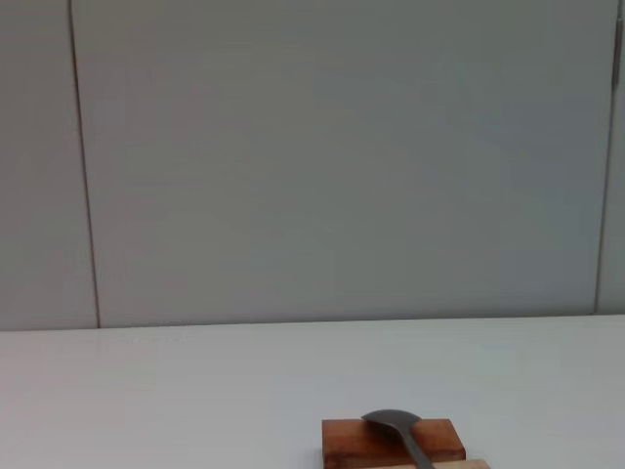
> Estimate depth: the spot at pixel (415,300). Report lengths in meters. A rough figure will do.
about 0.48 m
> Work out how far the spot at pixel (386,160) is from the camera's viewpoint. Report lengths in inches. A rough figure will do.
about 18 in
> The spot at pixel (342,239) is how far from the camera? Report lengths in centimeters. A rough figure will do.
about 46 cm
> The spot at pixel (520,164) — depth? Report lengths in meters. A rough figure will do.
about 0.46 m
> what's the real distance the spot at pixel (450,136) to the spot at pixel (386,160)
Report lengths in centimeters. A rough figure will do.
about 5 cm
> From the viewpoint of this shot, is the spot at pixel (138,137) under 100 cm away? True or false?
true
